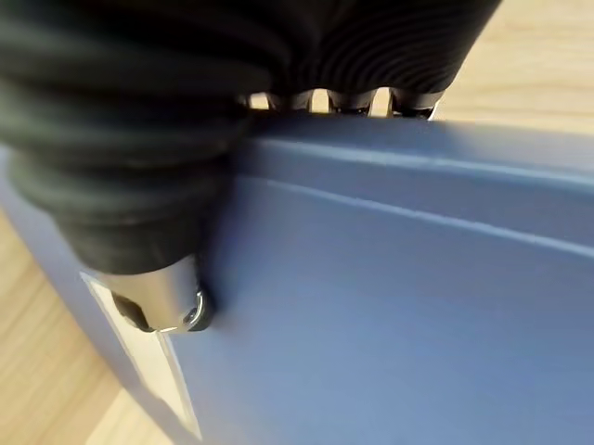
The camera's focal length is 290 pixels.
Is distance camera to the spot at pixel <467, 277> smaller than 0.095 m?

Yes

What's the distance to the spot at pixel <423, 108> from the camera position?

0.092 m

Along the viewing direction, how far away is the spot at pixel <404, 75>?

0.075 m

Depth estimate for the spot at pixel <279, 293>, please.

0.090 m

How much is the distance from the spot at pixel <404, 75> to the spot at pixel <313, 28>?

0.033 m

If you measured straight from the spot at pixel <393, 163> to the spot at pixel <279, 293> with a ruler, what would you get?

0.050 m

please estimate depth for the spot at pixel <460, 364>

0.072 m

